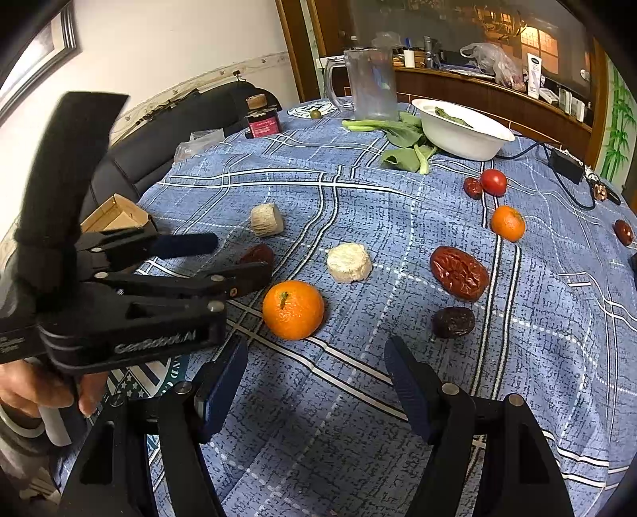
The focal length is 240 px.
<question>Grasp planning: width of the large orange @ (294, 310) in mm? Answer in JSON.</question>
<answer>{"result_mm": 36}</answer>
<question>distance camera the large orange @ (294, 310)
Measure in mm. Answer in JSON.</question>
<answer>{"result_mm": 129}</answer>
